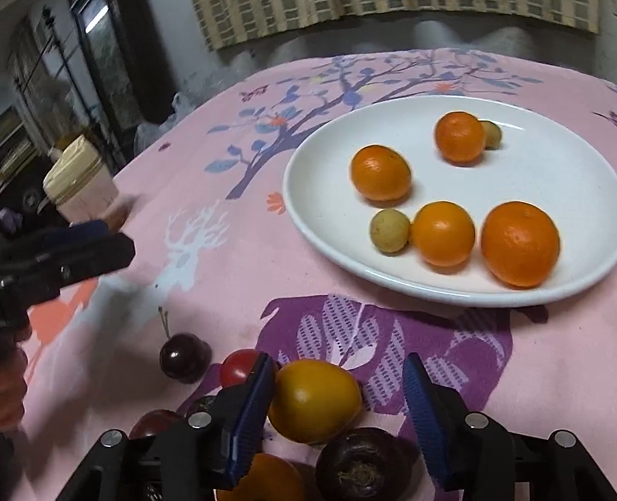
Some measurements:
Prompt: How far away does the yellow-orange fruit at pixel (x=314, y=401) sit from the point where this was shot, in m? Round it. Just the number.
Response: 0.11

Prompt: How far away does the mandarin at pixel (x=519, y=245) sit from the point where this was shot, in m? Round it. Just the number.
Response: 0.12

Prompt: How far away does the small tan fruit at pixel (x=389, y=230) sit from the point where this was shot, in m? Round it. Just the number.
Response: 0.17

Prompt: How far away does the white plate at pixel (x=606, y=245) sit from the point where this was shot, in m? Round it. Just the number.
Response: 0.12

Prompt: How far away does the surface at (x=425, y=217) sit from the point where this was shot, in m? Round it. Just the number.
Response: 0.16

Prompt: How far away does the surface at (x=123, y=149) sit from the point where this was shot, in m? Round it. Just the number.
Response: 1.69

